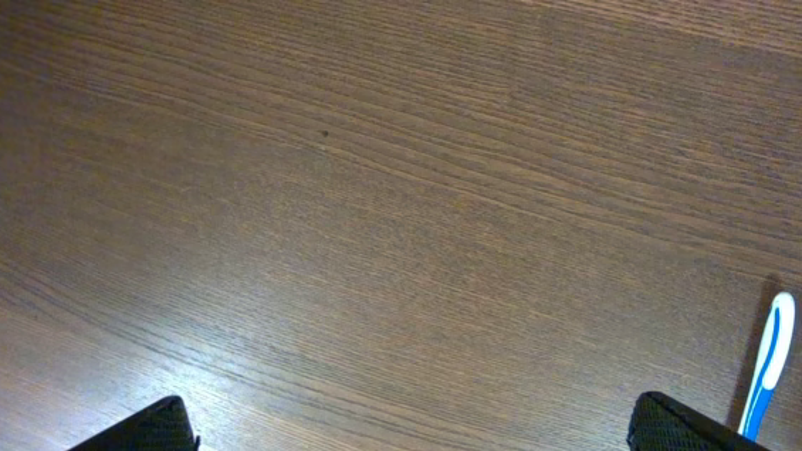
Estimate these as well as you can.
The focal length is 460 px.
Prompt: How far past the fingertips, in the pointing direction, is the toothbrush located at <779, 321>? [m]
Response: 0.122

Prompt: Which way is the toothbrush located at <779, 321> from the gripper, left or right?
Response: right

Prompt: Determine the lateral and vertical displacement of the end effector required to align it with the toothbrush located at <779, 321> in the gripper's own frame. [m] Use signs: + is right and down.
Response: 0.184, 0.059

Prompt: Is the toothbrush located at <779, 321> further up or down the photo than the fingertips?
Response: up

